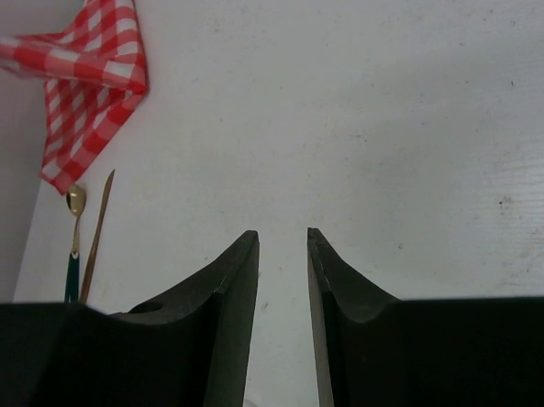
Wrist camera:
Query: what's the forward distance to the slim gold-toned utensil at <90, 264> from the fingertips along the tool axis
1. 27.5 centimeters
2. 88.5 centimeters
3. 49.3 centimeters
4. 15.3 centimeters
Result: 4
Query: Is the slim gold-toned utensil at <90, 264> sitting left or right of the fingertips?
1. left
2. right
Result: 1
